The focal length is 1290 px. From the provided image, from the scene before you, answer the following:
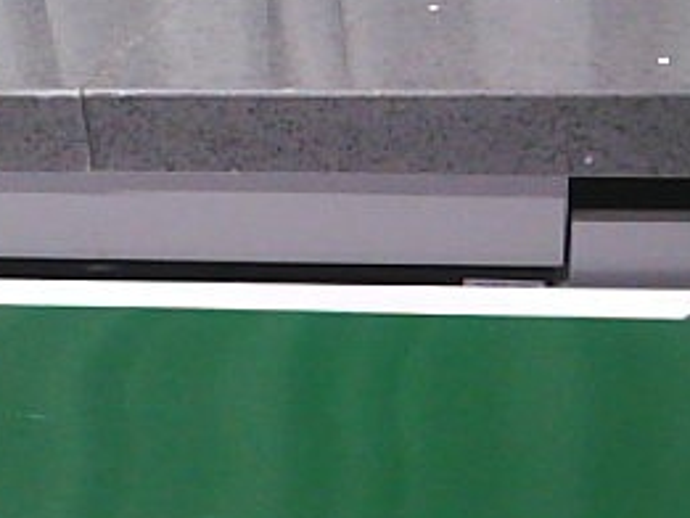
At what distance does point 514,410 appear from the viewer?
37.1 centimetres

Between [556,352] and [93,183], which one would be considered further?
[93,183]

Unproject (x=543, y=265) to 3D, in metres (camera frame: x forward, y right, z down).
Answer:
(0.616, 0.094, 0.003)

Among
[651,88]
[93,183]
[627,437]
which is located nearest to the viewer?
[627,437]

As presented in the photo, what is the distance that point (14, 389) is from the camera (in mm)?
399

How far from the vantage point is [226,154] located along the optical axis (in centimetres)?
60.1

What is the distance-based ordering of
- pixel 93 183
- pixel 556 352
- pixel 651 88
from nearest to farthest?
pixel 556 352 < pixel 651 88 < pixel 93 183

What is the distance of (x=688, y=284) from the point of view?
24.01 inches

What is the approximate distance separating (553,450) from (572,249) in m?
0.270

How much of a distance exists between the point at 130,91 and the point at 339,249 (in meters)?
0.123

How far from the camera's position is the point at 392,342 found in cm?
41.4

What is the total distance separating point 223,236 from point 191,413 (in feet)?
0.849

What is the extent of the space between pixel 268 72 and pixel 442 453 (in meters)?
0.306

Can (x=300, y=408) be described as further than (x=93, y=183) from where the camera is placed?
No

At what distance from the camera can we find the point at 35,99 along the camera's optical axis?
60.2 centimetres

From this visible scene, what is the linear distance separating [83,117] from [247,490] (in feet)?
0.997

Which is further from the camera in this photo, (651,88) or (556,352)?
(651,88)

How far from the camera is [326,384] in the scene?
39.2cm

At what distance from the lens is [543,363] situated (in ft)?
1.300

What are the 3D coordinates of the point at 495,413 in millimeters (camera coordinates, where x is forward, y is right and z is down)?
(371, 43, 45)

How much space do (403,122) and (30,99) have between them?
17.2 centimetres

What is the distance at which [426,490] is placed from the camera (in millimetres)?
338

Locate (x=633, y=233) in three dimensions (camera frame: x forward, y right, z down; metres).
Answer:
(0.604, 0.134, -0.011)
